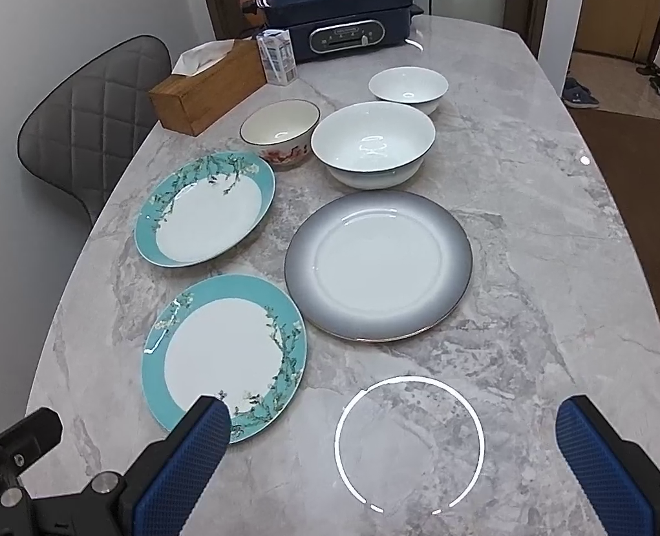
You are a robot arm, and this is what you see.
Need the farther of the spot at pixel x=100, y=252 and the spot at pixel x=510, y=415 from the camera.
The spot at pixel x=100, y=252.

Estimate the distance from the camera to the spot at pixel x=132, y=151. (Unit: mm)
Approximately 933 millimeters.

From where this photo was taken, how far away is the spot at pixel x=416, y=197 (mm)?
Approximately 467 millimeters.

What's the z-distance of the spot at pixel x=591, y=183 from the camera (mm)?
Approximately 465 millimeters.

